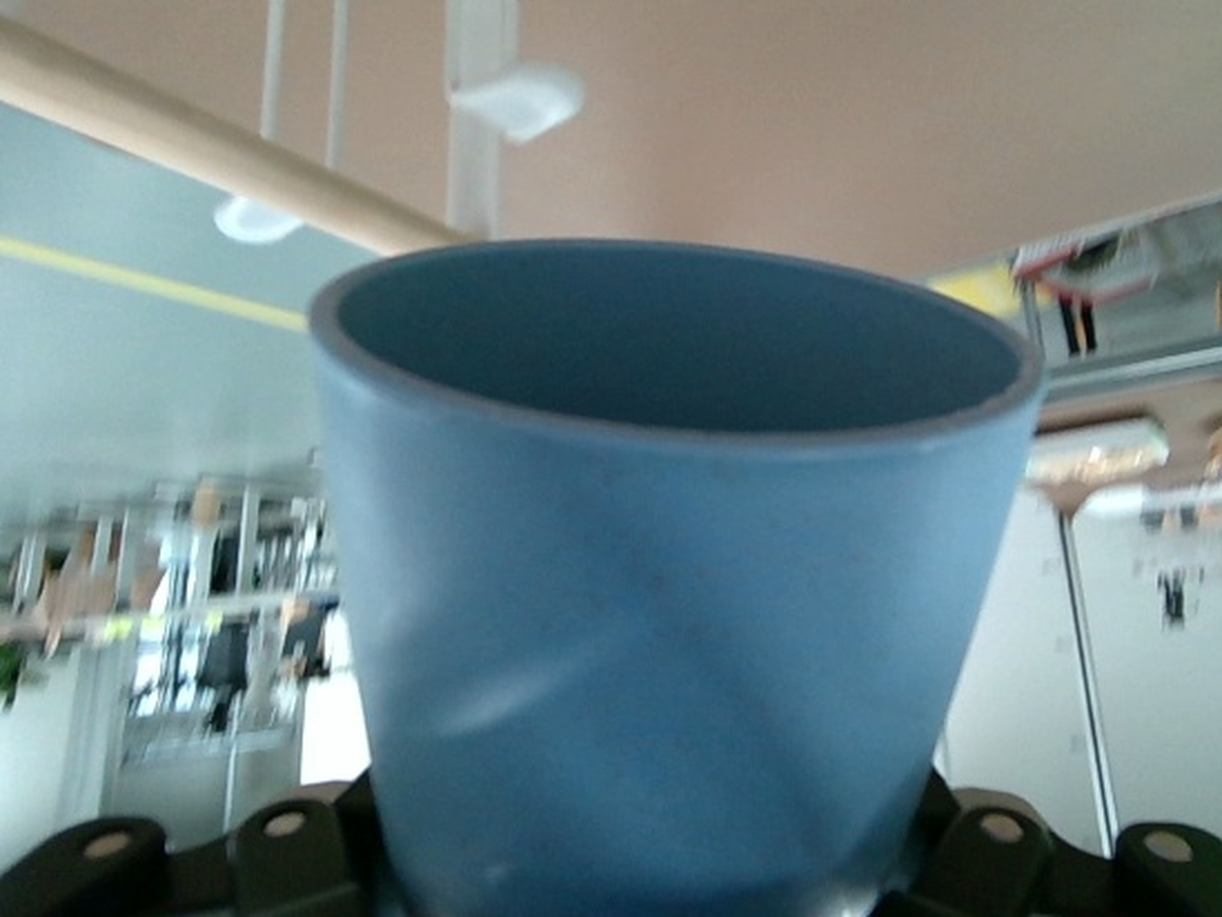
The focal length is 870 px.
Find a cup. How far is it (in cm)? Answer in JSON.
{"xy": [668, 584], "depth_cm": 7.9}
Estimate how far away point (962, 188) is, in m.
0.576
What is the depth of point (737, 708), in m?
0.086
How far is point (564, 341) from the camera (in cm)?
13.6
